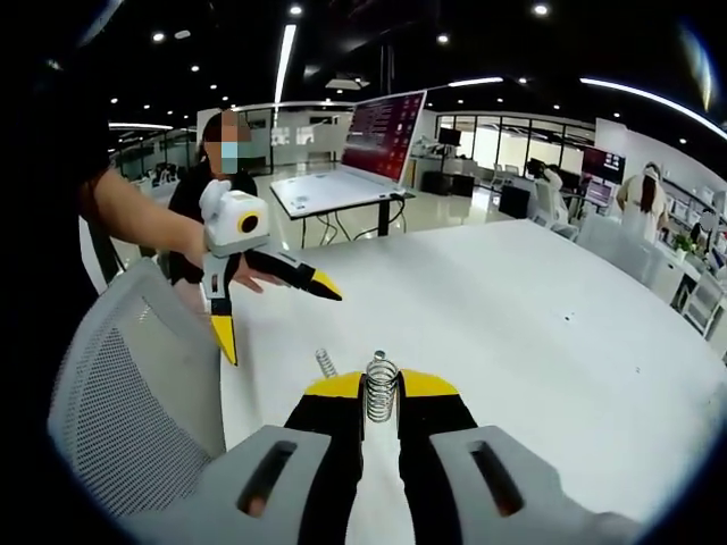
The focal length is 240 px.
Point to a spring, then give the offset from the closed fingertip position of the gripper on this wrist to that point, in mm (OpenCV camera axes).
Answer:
(383, 392), offset (1, 3, -12)

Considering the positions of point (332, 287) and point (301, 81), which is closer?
point (332, 287)

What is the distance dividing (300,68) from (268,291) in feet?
16.358

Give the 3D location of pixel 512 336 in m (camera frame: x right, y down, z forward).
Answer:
(0.228, 0.112, 0.336)

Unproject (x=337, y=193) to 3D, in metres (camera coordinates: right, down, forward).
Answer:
(-0.078, -0.164, 0.508)

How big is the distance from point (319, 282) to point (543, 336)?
0.376 metres

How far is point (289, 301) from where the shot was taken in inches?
16.07

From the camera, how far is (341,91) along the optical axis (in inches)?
179.78

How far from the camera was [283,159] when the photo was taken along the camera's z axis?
496.3 centimetres

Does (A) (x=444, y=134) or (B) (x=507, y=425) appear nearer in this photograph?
(B) (x=507, y=425)

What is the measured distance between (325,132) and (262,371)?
5.856 m

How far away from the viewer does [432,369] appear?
0.291 meters

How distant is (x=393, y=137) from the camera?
1.667 ft

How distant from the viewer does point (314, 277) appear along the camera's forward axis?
29.6 cm

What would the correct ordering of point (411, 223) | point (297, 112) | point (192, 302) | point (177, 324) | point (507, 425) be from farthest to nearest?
point (297, 112) → point (411, 223) → point (192, 302) → point (177, 324) → point (507, 425)

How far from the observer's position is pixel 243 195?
23.8cm

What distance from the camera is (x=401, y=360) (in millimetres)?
305

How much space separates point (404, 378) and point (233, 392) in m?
0.254
